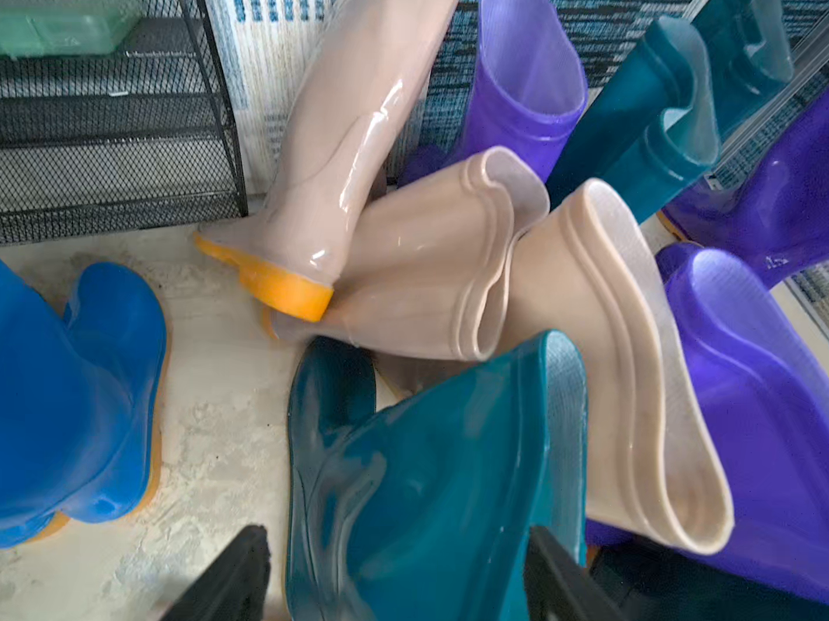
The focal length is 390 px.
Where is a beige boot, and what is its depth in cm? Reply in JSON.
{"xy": [419, 301], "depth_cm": 25.5}
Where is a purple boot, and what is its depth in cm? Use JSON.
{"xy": [792, 216], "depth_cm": 44.0}
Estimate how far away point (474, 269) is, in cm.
24.8
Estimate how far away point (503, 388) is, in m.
0.190
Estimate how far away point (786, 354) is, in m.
0.173
